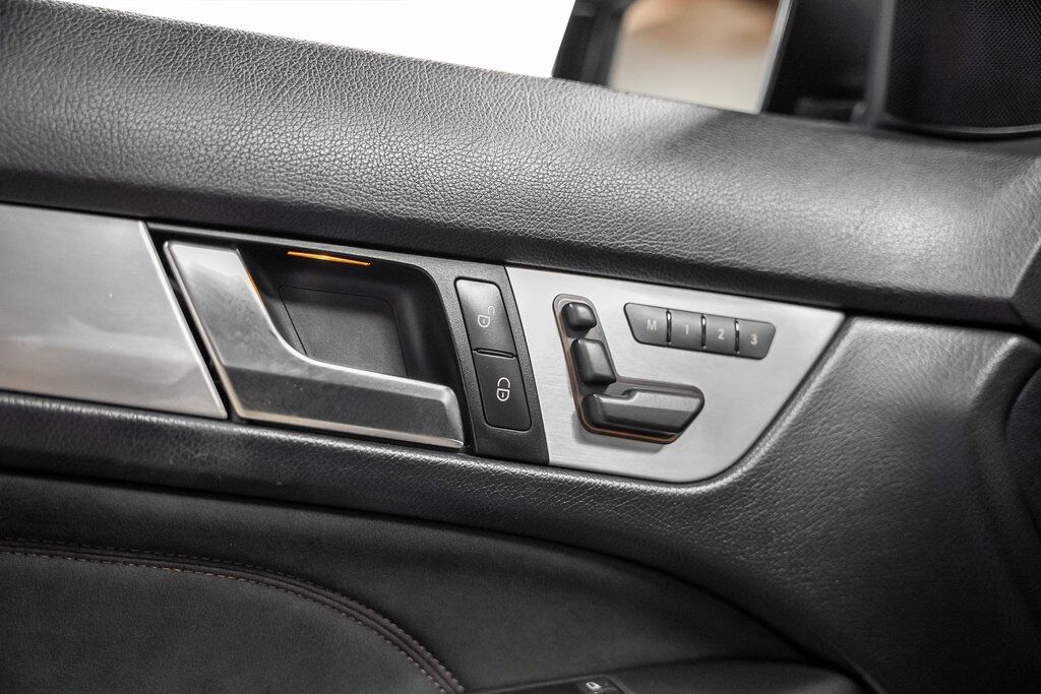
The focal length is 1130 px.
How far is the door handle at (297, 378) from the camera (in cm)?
47.1
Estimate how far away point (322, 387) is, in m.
0.458
